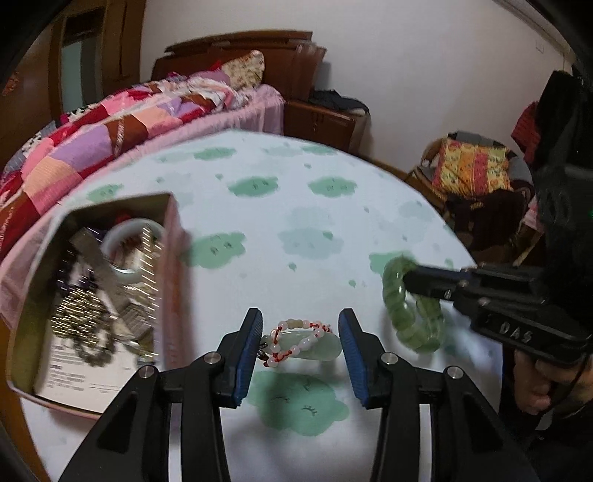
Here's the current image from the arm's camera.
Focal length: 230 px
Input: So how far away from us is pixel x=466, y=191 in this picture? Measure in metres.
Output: roughly 0.799 metres
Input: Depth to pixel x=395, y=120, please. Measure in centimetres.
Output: roughly 149.7 centimetres
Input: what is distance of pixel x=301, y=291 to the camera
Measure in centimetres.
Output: roughly 18.9 centimetres
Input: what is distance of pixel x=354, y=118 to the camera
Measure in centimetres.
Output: roughly 131.7 centimetres
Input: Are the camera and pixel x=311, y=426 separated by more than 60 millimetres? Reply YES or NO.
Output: YES
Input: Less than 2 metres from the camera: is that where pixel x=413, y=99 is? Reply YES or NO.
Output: YES
